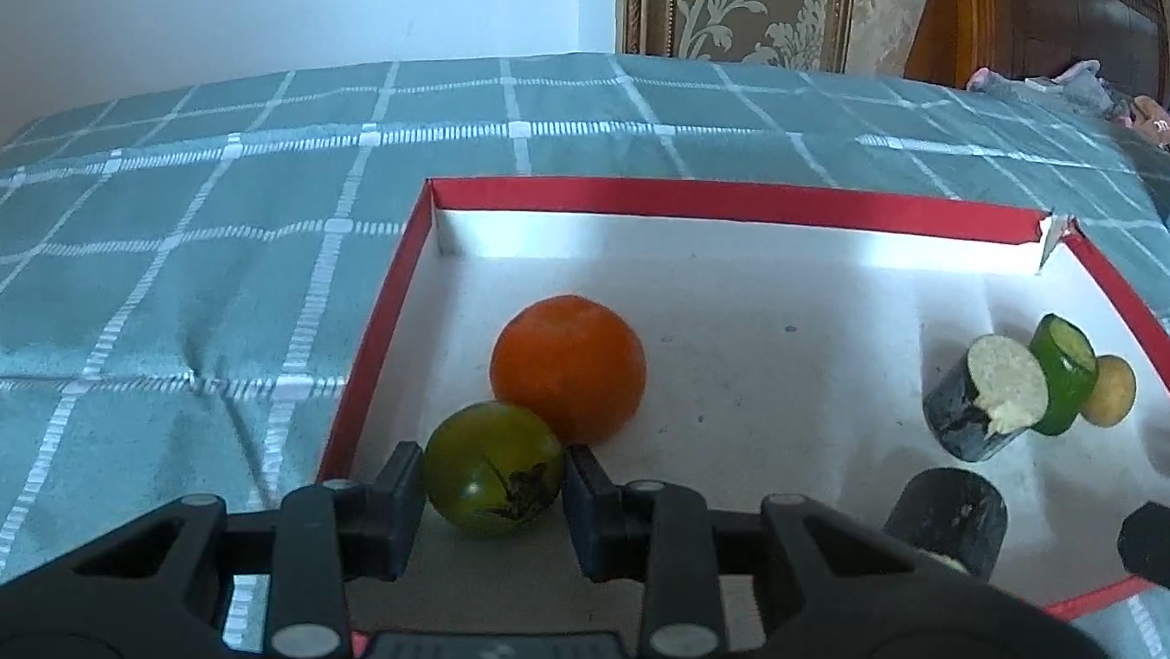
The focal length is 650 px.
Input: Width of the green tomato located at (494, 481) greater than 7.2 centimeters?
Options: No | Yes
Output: No
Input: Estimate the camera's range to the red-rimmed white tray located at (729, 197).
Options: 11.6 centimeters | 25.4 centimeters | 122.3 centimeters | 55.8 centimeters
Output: 25.4 centimeters
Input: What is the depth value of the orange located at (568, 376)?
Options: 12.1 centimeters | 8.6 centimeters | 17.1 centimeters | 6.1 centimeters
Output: 17.1 centimeters
